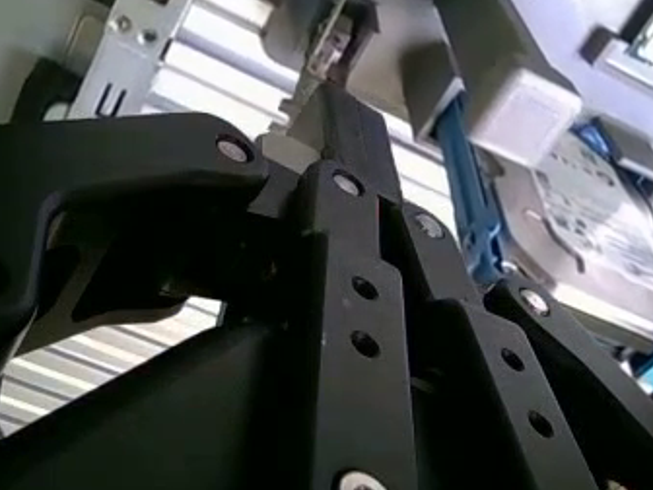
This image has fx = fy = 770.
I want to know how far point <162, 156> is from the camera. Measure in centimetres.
Close to 10.4 centimetres.

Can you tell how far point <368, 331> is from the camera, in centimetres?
Point <368, 331> sits about 8.5 centimetres away.

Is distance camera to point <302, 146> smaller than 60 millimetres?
No

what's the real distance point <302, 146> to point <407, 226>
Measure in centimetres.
About 2.8 centimetres apart.

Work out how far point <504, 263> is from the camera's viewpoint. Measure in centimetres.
Point <504, 263> sits about 26.5 centimetres away.

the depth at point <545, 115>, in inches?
Estimated at 9.3 inches.

